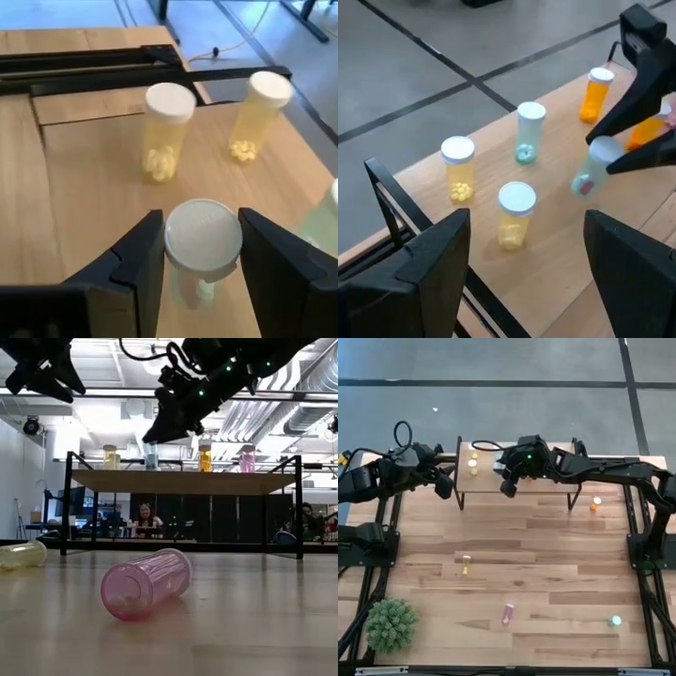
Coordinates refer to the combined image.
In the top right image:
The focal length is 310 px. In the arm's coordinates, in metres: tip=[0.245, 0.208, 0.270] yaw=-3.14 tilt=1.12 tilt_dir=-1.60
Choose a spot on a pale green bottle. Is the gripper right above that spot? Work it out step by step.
Pale green bottle: pixel (590, 171)
Where the gripper would land: (513, 322)
Offset right in the image ≈ 0.069 m
Offset up in the image ≈ 0.123 m
Image right, in the arm's axes = (cos(yaw), sin(yaw)) = (cos(-3.14), sin(-3.14)) = (-1.000, -0.002)
Image up, in the arm's axes = (-sin(yaw), cos(yaw)) = (0.002, -1.000)
Move = offset right * image right + offset up * image up = 0.069 * (-1.000, -0.002) + 0.123 * (0.002, -1.000) = (-0.069, -0.123) m
New position = tip + move = (0.245, 0.208) + (-0.069, -0.123) = (0.176, 0.085) m
Length of the move = sqrt((-0.069)^2 + (-0.123)^2) = 0.141 m
Lined up (within 0.02 m)? 0.141 >= 0.02, so no
